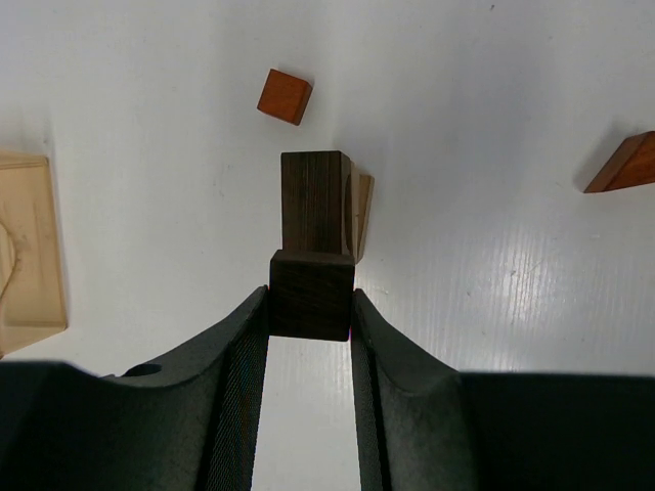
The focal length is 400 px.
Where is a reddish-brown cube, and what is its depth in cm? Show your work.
Position in the image: (285, 96)
Edge pixels: (263, 89), (306, 105)
Apparent size = sqrt((306 - 263)**2 + (105 - 89)**2) = 46 px
Real size ~ 3.2 cm
Depth = focal length * real size / apparent size = 400 * 3.2 / 46 = 27.8 cm
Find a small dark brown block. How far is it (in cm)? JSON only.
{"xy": [310, 294], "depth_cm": 14.1}
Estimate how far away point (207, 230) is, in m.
0.32
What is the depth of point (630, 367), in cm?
26.6
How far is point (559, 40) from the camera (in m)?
0.25
